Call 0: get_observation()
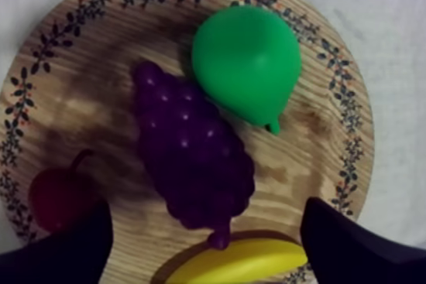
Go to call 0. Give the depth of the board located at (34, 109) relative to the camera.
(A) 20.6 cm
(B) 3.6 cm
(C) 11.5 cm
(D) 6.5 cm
A
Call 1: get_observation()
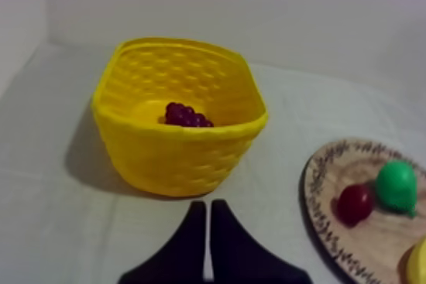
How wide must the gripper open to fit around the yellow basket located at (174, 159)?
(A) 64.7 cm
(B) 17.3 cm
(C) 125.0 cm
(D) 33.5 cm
B
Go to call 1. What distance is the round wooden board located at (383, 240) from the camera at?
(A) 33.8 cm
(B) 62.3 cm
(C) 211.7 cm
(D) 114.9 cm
A
